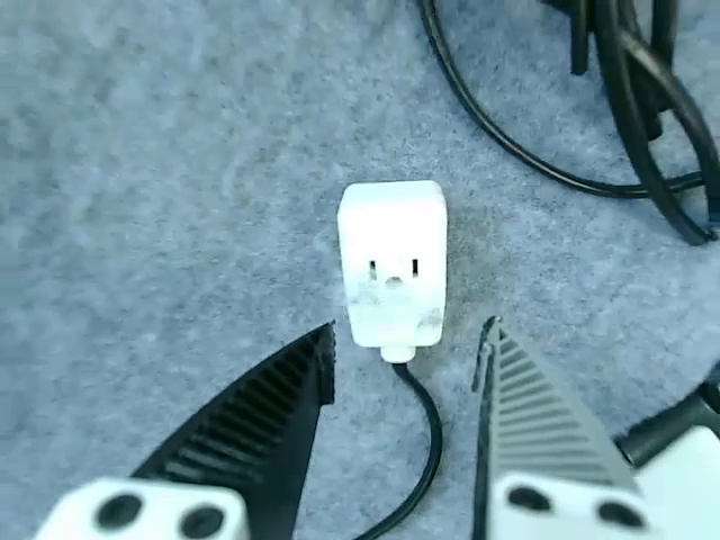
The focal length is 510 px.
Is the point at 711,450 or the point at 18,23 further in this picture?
the point at 711,450

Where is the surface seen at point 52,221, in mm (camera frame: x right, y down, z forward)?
(-98, -16, 164)

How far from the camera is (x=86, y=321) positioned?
0.181m

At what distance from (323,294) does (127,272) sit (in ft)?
0.216

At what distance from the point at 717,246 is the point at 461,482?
4.96 inches

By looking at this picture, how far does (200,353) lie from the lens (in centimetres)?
18.5

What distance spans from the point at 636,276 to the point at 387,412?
98 mm

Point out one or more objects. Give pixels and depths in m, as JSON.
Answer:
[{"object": "lone white outlet socket", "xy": [393, 264], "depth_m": 0.137}]

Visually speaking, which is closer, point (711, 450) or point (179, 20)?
point (179, 20)

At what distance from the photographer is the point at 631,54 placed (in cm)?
11.9

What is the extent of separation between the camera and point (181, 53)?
13.9cm

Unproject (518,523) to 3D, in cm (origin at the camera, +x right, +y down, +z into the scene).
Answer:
(2.2, 3.5, 7.0)

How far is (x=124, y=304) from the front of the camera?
0.581 feet

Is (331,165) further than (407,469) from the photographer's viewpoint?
No

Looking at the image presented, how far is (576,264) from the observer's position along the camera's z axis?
0.530 ft

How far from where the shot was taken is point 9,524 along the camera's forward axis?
23.6 centimetres

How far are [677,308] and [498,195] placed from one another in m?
0.073

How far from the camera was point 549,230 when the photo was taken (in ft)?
0.515
